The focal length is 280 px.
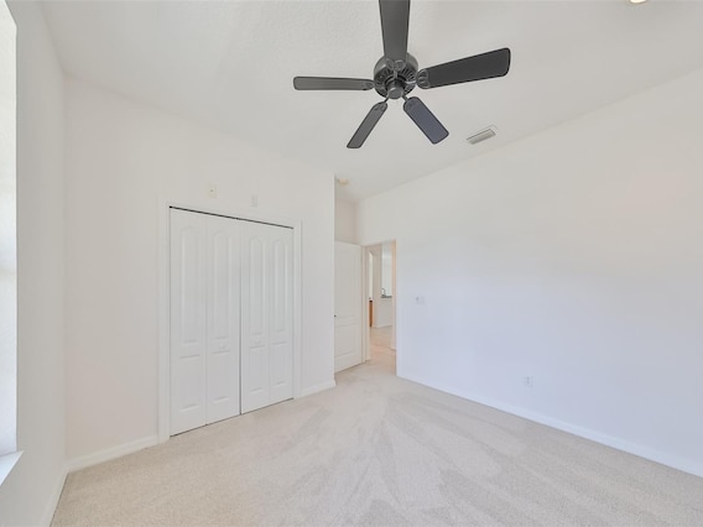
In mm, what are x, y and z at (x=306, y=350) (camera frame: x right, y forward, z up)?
(-550, 3478, -1075)

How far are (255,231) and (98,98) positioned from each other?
158 cm

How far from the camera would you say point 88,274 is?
2.20 meters

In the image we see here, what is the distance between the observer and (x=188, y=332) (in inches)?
103

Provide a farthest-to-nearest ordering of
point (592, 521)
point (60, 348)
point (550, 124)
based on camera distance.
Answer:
point (550, 124)
point (60, 348)
point (592, 521)

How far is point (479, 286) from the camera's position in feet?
10.7

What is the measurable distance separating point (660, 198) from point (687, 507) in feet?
6.84

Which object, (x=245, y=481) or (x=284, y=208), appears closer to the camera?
(x=245, y=481)

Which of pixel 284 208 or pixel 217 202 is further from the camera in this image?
pixel 284 208

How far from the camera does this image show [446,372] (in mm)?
3543

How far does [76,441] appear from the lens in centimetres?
212

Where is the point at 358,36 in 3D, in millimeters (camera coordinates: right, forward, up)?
(44, 1767, 1417)

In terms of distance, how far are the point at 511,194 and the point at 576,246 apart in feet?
2.70

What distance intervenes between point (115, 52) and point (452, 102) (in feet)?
8.12

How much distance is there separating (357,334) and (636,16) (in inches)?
174

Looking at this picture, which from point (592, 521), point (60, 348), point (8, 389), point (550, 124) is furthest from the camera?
point (550, 124)

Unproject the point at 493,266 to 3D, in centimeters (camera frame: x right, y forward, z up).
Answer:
(160, 314, -4)

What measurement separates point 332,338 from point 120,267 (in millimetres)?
2363

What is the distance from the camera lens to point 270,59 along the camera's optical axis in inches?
77.6

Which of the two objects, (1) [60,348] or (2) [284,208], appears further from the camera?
(2) [284,208]

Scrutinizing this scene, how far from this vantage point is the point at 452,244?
3545 millimetres

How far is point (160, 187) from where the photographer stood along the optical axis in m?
2.53

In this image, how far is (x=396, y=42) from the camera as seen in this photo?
137 cm
